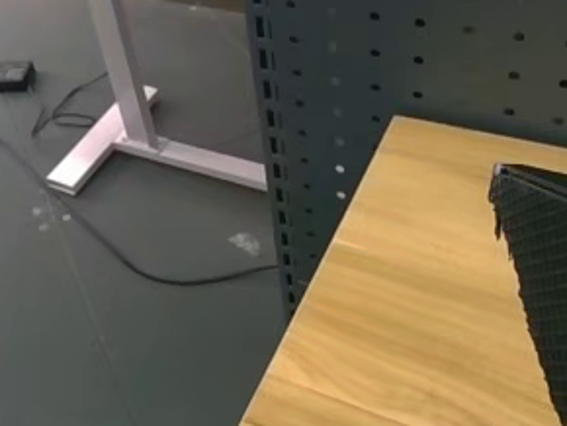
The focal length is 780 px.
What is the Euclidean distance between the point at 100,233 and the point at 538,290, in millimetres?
About 1275 mm.
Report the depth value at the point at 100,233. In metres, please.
About 1.328 m.
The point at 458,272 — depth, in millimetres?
About 371 mm.
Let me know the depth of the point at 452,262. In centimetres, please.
About 37.6 cm.
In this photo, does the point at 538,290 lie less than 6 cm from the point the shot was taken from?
No.
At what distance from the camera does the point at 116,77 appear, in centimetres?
About 130.6 cm.
